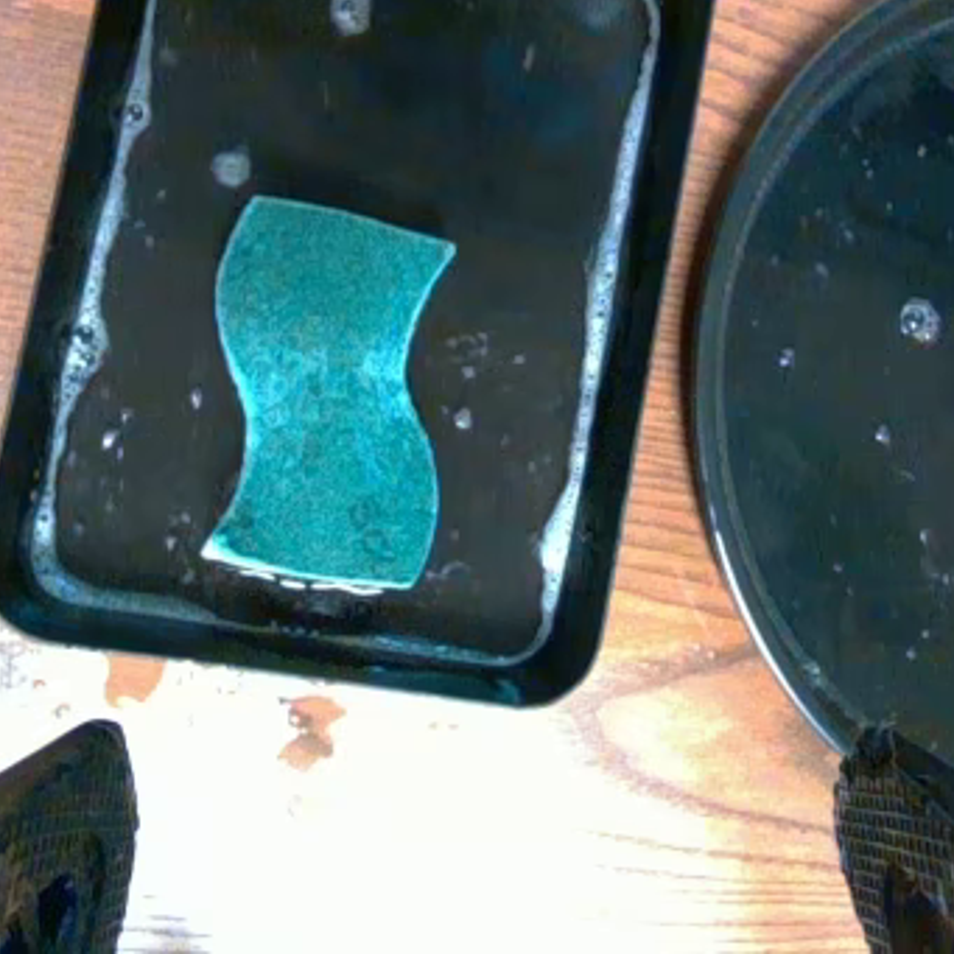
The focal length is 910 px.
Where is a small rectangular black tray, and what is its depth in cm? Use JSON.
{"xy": [90, 367], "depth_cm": 28.7}
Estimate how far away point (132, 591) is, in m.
0.290
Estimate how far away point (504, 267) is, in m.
0.321
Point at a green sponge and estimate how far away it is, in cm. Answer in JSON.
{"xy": [331, 393], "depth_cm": 30.0}
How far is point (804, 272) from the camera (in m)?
0.347
